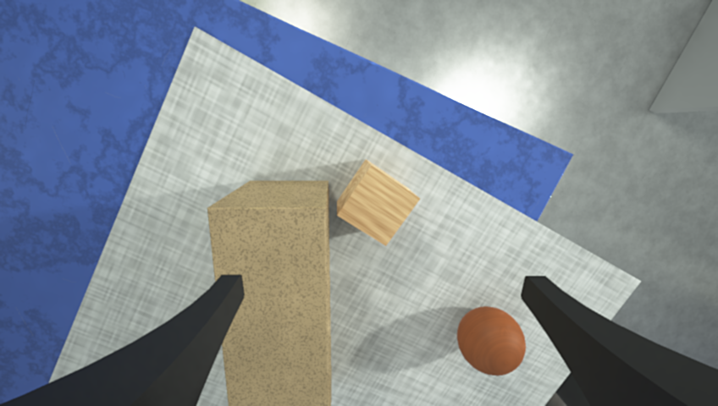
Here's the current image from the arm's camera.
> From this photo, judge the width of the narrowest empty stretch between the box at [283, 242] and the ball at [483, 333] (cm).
11.4
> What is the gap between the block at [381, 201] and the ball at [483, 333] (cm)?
11.0
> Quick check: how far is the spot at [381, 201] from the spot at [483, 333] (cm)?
14.3
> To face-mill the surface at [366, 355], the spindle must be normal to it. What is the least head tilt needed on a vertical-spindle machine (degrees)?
0
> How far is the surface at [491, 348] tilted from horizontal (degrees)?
34
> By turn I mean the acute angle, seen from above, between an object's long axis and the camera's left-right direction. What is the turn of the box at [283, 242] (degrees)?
90
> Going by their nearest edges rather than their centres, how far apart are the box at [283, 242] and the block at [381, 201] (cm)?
0.7
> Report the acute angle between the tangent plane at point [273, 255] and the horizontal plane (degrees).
0
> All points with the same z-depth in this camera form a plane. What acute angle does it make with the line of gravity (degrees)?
76
